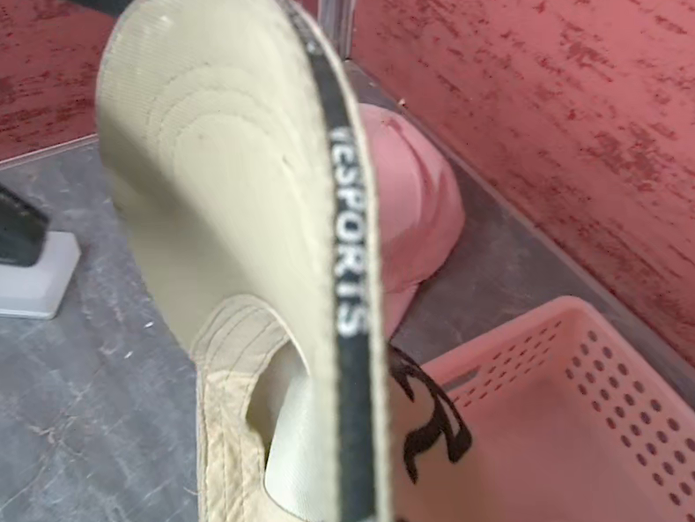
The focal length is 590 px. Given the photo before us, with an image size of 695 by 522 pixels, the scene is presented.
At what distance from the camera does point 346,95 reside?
0.214 feet

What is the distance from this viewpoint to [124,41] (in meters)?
0.13

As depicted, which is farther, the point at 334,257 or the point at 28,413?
the point at 28,413

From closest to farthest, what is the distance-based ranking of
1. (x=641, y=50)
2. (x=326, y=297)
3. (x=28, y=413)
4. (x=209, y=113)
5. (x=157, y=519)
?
(x=326, y=297) → (x=209, y=113) → (x=157, y=519) → (x=28, y=413) → (x=641, y=50)

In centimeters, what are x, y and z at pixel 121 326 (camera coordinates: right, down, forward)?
(-18.5, 4.8, 49.2)

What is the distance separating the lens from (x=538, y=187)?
2.035 ft

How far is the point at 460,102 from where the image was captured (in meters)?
0.67

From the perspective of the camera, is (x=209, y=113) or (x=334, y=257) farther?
(x=209, y=113)

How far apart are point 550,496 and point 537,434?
0.147 feet

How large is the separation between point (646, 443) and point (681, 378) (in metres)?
0.12

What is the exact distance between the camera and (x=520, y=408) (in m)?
0.47

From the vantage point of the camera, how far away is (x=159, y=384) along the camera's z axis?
46.3 centimetres

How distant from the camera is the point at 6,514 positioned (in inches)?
15.56

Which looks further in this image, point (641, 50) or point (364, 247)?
point (641, 50)

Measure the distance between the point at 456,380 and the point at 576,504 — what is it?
11.7 centimetres

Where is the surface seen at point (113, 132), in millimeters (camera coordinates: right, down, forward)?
(-64, -33, 160)

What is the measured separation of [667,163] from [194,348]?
17.06 inches

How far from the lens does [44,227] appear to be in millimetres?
112

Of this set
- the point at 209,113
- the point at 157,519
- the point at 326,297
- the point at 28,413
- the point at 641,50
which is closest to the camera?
the point at 326,297

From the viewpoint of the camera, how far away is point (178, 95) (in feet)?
0.41

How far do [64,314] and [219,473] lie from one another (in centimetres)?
28.8

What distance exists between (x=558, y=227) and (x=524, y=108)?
120mm

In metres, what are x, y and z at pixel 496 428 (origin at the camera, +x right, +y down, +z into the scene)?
(0.113, 0.117, 0.459)
